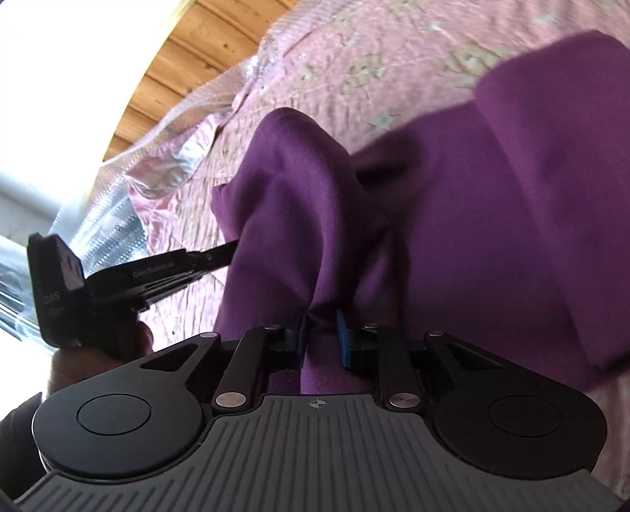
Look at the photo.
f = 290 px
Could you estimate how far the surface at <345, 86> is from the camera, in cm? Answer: 29.7cm
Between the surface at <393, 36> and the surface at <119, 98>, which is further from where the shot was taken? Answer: The surface at <119, 98>
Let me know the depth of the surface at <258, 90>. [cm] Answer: 41.6cm
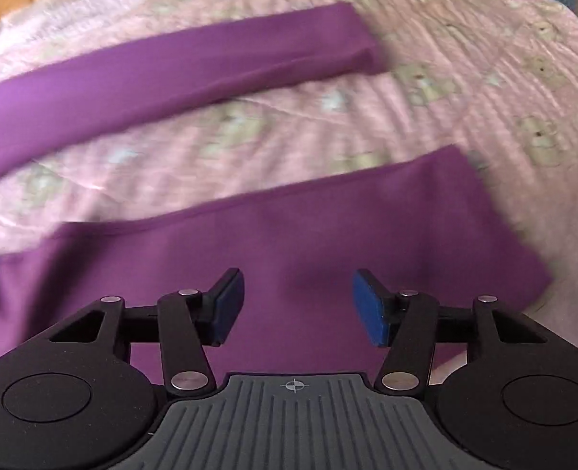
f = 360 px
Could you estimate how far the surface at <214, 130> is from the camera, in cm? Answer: 28.6cm
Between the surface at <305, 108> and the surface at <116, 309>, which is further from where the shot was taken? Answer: The surface at <305, 108>
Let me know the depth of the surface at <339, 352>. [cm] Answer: 19.4cm
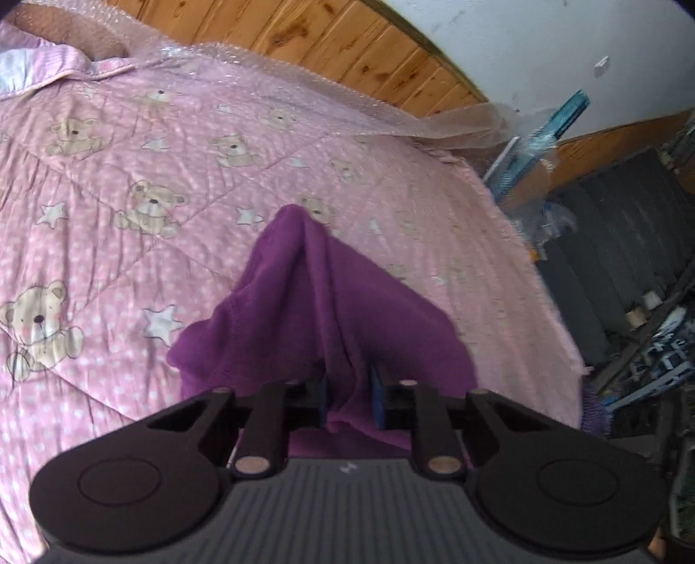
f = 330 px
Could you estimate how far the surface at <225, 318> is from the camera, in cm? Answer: 16.5cm
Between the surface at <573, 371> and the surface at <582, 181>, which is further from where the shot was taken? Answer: The surface at <582, 181>
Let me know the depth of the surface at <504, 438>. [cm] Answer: 6.5cm
